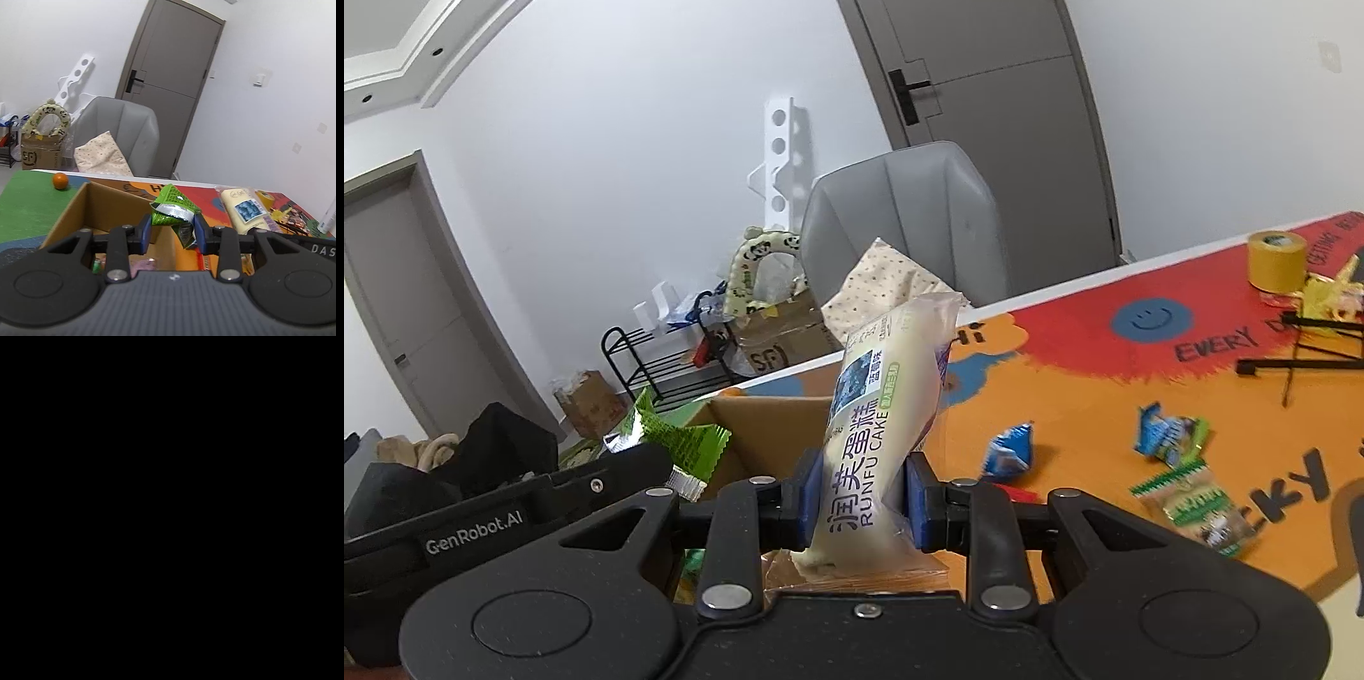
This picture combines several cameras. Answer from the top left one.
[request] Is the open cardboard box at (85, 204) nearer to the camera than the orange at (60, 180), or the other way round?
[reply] the open cardboard box
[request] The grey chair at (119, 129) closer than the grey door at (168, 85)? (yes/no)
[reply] yes
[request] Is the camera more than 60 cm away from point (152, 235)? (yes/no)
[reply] no
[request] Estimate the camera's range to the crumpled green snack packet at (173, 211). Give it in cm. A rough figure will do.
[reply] 15 cm
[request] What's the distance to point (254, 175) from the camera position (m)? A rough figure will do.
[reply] 1.22 m
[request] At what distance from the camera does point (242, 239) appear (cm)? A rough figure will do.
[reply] 10 cm
